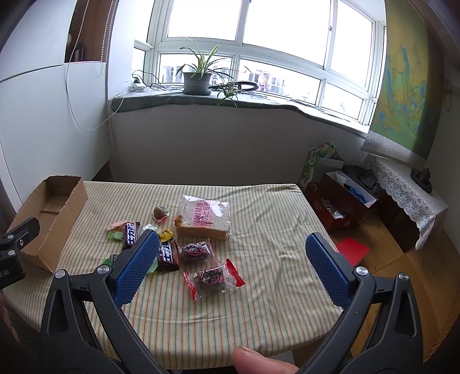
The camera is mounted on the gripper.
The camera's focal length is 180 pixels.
the depth move for the cardboard box at (328, 188) to reach the bagged bread slice, relative to the camera, is closer
In this photo, the way the bagged bread slice must go, left or right, to reach the cardboard box at (328, 188) is right.
Relative to the cardboard box at (328, 188), the red-edged cake packet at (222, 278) is on the left in the image.
For the red-edged cake packet versus the potted plant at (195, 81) in the camera frame, the vertical direction is down.
Camera depth of the potted plant relative to the bagged bread slice: farther.
With the potted plant as reference, camera depth of the red-edged cake packet: closer.
Left/right direction to push the potted plant to the cardboard box at (328, 188): right.
Considering only the image's vertical axis, the way the cardboard box at (328, 188) lies from the red-edged cake packet is up.
